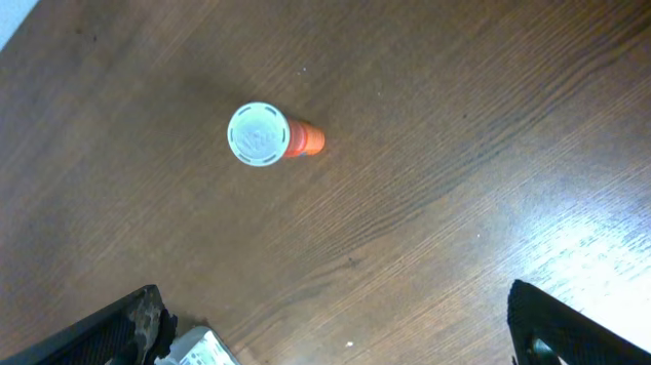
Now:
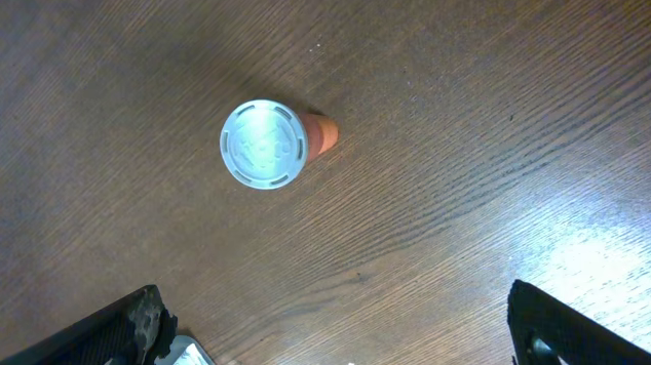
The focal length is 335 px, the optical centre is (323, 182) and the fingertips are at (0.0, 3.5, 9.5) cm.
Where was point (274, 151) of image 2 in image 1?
[265, 137]
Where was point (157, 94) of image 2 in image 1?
[176, 118]
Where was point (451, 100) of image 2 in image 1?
[414, 106]
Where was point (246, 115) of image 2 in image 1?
[245, 114]
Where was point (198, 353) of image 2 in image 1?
[215, 340]
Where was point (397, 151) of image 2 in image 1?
[375, 150]
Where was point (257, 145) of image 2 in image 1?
[253, 133]
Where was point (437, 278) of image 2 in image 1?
[418, 258]
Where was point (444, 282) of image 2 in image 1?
[424, 261]
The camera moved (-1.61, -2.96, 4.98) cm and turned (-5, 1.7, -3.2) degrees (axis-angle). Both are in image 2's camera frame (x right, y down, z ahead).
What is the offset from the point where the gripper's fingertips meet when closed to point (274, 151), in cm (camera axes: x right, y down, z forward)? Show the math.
Same point in image 1: (265, 137)
Lens distortion: small
With the camera's turn undone = (265, 137) rotated by (5, -1.7, 3.2) degrees = (257, 103)
Disparity in y = 103 - 151 = -48 px
Pixels from centre = 103 - 182 = -79 px
Depth = (focal length * move down - pixels from centre * move ahead) / disparity = (335 * (-2.96) - (-79) * 4.98) / (-48) = (-991.6 - (-393.42)) / (-48) = -598.18 / (-48) = 12.5 cm
Right of the camera = (x - centre x) * depth / focal length = (274 - 323) * 12.5 / 335 = -1.8 cm
Down from the camera = (y - centre y) * depth / focal length = (151 - 182) * 12.5 / 335 = -1.2 cm
Offset = (right, down, depth) - fingertips = (-1.8, -1.2, 12.5) - (0.0, 3.5, 9.5) = (-1.8, -4.7, 3.0) cm
Between the fingers? no
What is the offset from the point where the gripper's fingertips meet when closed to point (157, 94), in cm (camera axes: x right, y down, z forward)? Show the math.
Same point in image 1: (176, 118)
Lens distortion: small
With the camera's turn undone = (176, 118) rotated by (5, -1.7, 3.2) degrees = (165, 77)
Disparity in y = 77 - 94 = -17 px
Pixels from centre = 77 - 182 = -105 px
Depth = (focal length * move down - pixels from centre * move ahead) / disparity = (335 * (-2.96) - (-105) * 4.98) / (-17) = (-991.6 - (-522.9)) / (-17) = -468.7 / (-17) = 27.6 cm
Right of the camera = (x - centre x) * depth / focal length = (157 - 323) * 27.6 / 335 = -13.7 cm
Down from the camera = (y - centre y) * depth / focal length = (94 - 182) * 27.6 / 335 = -7.3 cm
Offset = (right, down, depth) - fingertips = (-13.7, -7.3, 27.6) - (0.0, 3.5, 9.5) = (-13.7, -10.8, 18.1) cm
Between the fingers? no
